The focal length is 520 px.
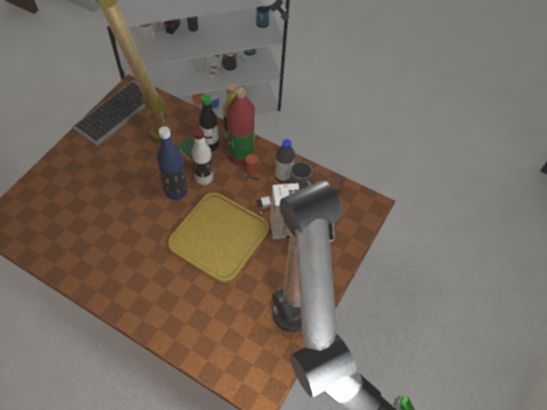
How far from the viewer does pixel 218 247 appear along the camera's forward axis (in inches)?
63.43

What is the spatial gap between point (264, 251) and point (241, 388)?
42.0 centimetres

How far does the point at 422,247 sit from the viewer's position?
2565 mm

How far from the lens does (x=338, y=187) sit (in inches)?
67.18

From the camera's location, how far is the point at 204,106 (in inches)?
65.02

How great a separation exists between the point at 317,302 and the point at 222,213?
2.519 feet

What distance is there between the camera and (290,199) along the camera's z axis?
100.9 centimetres

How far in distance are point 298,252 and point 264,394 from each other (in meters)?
0.560

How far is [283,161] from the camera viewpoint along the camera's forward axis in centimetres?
165.9

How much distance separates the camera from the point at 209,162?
5.439ft

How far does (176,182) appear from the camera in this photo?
1.622 m

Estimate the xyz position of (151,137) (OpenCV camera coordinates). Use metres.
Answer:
(-0.427, -0.236, 1.815)

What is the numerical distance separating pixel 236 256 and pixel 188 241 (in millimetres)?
158

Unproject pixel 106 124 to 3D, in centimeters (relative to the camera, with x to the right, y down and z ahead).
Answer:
(-59.7, -28.7, 184.5)

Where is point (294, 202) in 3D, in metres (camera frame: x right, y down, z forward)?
(0.040, -0.004, 1.003)

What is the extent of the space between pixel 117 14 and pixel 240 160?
0.610 m

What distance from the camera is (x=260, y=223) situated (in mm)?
1665
